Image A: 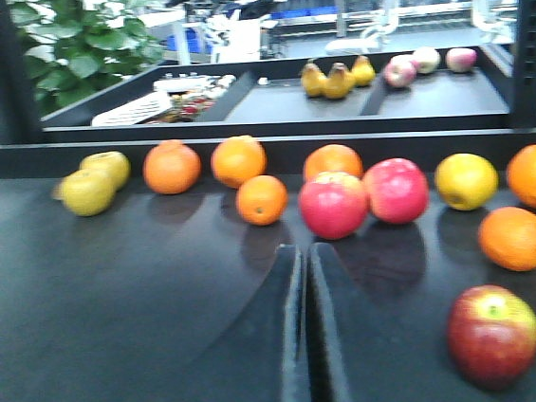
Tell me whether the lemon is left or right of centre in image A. Right.
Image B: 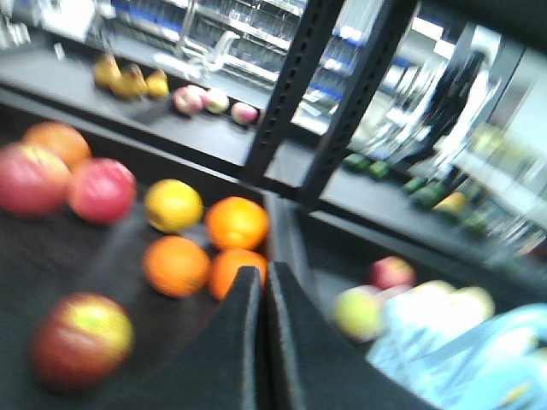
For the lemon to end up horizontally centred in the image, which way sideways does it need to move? Right.
